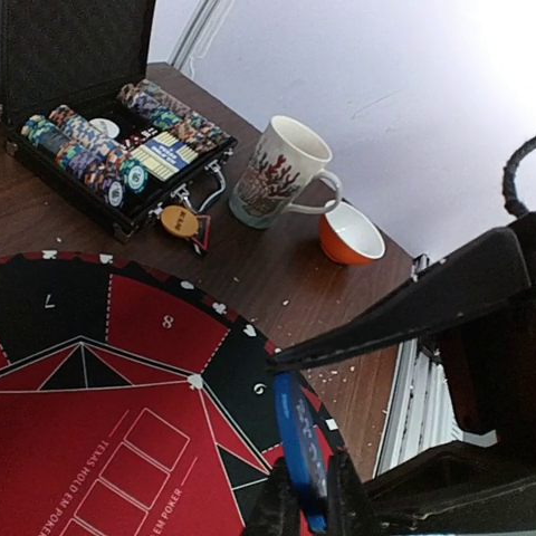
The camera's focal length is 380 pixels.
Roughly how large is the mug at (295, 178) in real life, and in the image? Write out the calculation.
Actual size ≈ 13.0 cm
Edges: (274, 219), (318, 135)
Size in pixels = √((318 - 274)² + (219 - 135)²) = 95 px
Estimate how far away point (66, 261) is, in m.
0.306
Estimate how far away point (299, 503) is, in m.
0.072
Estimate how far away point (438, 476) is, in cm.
12.4
